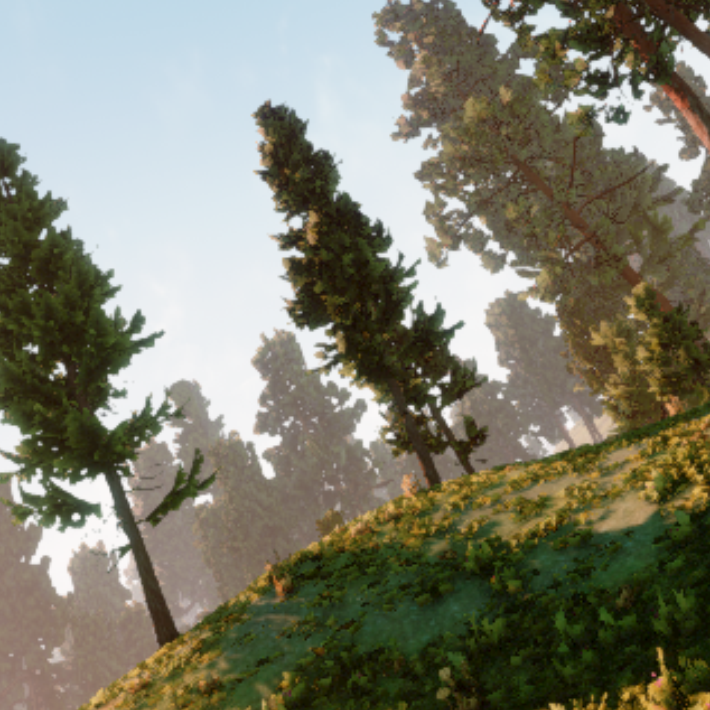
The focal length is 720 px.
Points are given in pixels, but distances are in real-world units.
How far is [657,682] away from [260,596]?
1068cm

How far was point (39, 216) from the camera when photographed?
2197cm

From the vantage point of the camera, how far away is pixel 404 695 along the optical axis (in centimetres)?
1215

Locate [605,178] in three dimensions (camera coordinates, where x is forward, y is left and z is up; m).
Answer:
(66.35, -23.78, 17.22)

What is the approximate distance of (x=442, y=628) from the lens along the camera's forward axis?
43.7 ft

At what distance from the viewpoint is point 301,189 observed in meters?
25.8

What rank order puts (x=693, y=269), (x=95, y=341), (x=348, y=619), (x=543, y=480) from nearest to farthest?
(x=348, y=619) → (x=543, y=480) → (x=95, y=341) → (x=693, y=269)

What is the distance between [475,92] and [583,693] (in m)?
72.5

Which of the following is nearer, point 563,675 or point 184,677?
point 563,675

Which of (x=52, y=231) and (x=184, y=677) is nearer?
(x=184, y=677)

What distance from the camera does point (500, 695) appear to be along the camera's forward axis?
10597 mm

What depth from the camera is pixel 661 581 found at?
10.8 meters

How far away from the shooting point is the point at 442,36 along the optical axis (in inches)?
2723

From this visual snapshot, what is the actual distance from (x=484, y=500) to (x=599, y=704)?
8.31 m

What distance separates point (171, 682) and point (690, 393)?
28.7 m

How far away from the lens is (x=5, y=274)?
20898mm

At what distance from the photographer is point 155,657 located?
17332 mm

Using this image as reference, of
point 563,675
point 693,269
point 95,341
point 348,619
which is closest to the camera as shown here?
point 563,675

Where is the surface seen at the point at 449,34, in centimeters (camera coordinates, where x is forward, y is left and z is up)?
(6830, -951, 3276)

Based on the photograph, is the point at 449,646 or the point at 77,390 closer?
the point at 449,646

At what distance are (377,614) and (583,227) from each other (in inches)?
2137

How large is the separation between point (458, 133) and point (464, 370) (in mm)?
33719

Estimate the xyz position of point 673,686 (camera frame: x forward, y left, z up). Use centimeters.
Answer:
(792, -319, -321)
